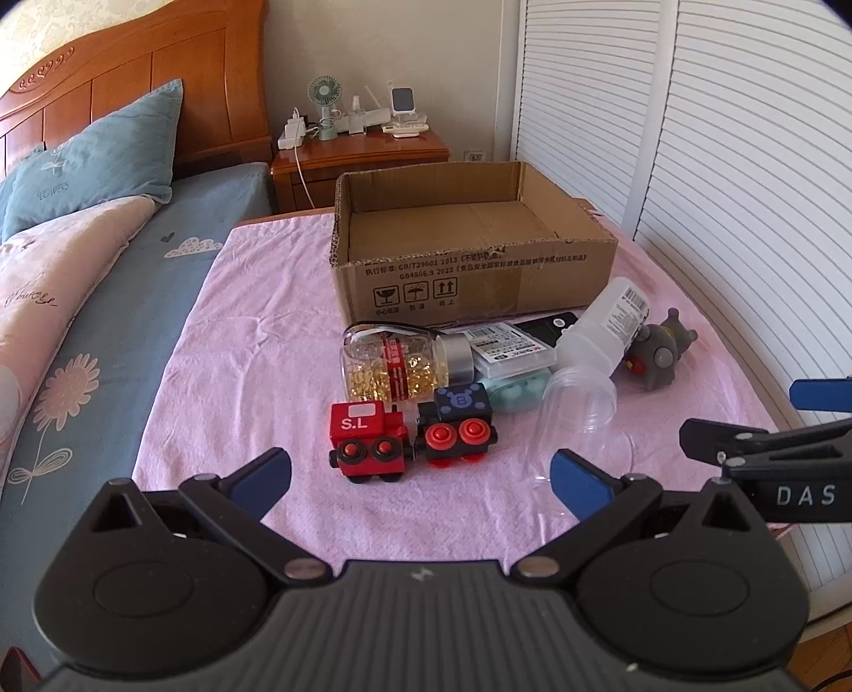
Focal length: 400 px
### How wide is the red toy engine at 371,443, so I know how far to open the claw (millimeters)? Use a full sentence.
The red toy engine at 371,443 measures 49 mm across.

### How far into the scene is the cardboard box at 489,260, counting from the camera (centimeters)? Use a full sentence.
The estimated depth of the cardboard box at 489,260 from the camera is 30.6 cm.

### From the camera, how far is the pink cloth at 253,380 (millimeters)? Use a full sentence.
The camera sees the pink cloth at 253,380 at a depth of 312 mm.

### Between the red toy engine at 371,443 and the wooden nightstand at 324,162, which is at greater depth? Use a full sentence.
Of the red toy engine at 371,443 and the wooden nightstand at 324,162, the more distant from the viewpoint is the wooden nightstand.

